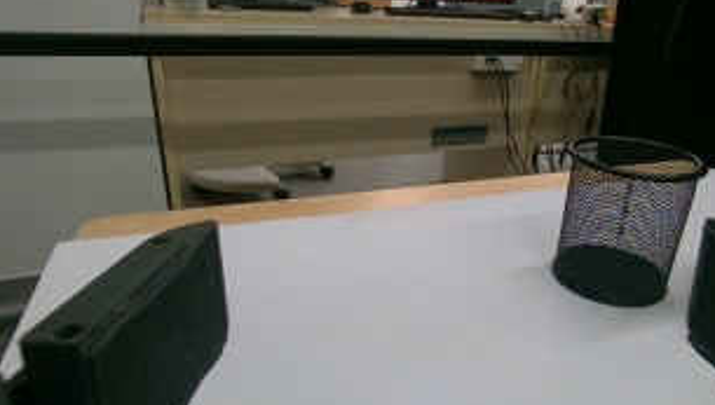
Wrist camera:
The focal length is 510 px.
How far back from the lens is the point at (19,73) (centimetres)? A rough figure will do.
123 cm.
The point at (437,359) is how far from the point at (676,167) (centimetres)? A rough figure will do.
22 cm.
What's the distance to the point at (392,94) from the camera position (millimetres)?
1548 mm.
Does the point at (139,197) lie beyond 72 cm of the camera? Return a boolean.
True
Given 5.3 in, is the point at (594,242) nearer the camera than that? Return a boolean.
False
